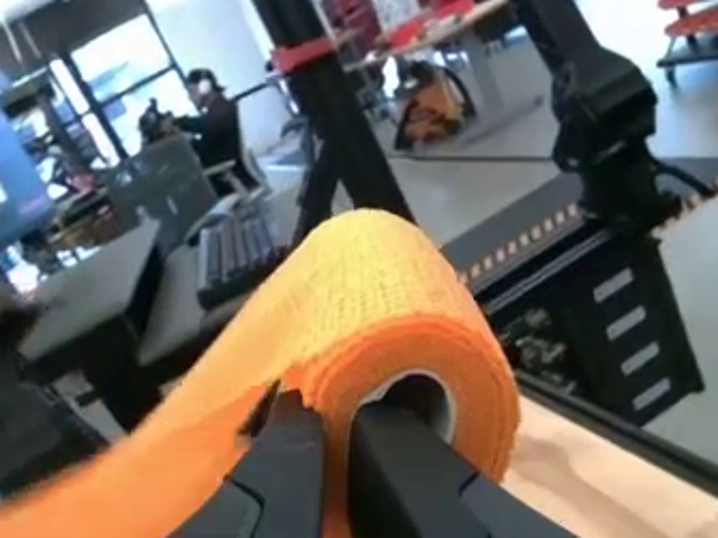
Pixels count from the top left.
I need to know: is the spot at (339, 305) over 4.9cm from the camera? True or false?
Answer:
True.
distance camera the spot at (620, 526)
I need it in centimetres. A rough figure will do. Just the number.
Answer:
42
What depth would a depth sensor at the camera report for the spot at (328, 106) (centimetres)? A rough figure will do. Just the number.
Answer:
59
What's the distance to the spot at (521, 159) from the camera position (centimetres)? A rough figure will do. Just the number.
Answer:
411
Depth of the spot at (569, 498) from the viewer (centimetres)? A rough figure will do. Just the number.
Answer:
45
